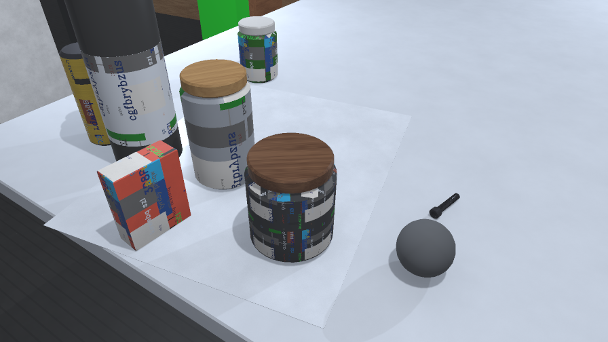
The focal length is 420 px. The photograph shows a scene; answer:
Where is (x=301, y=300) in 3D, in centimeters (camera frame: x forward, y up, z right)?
(38.6, -12.0, -0.2)

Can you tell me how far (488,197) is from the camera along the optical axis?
50.6cm

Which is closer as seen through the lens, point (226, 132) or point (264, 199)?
point (264, 199)

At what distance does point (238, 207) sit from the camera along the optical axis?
19.19 inches

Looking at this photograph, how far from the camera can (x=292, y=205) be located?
369mm

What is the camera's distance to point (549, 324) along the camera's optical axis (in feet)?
1.21

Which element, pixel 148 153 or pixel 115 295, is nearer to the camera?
pixel 148 153

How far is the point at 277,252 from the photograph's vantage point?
408 mm

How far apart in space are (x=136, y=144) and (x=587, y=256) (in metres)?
0.52

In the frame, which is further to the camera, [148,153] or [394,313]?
[148,153]

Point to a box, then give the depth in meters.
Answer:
[146, 193], 0.412 meters

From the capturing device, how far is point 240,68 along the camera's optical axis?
1.520ft

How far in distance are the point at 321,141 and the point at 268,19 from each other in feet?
1.33

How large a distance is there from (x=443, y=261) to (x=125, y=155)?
39.6 centimetres

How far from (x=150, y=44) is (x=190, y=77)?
6.9 cm

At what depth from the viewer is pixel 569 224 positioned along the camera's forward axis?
18.47 inches

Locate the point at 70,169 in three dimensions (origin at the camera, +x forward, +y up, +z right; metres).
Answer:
(0.545, 0.001, -0.305)

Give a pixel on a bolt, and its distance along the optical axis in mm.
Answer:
(443, 206), 479 mm

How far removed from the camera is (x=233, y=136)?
46.7cm

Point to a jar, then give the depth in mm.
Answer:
[218, 121], 450 mm
